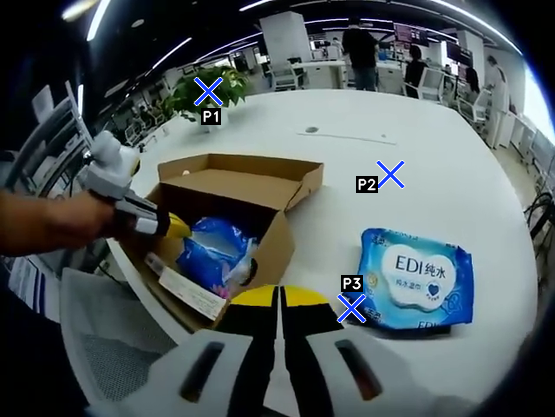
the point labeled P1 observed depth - 22 in
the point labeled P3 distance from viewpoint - 7 in
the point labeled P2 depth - 13 in
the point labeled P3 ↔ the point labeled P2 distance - 11 in
